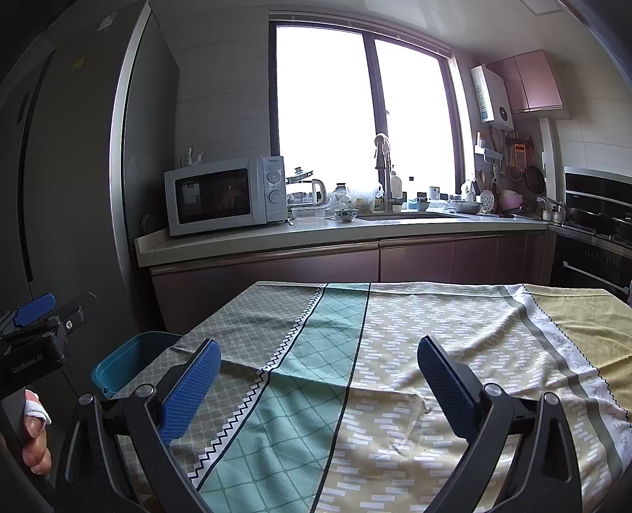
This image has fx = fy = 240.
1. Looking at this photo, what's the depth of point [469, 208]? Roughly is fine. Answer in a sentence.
From where the picture was taken, point [469, 208] is about 1282 millimetres away.
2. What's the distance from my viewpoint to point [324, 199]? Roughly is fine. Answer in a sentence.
Measured from the camera, point [324, 199] is 1143 millimetres away.
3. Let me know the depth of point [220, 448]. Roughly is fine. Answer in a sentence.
In this image, the depth of point [220, 448] is roughly 152 millimetres.
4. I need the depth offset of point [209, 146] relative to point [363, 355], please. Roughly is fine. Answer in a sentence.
Along the optical axis, point [209, 146] is offset behind point [363, 355] by 748 millimetres.
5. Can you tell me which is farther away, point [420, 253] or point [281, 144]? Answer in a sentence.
Of point [420, 253] and point [281, 144], the one farther from the camera is point [281, 144].
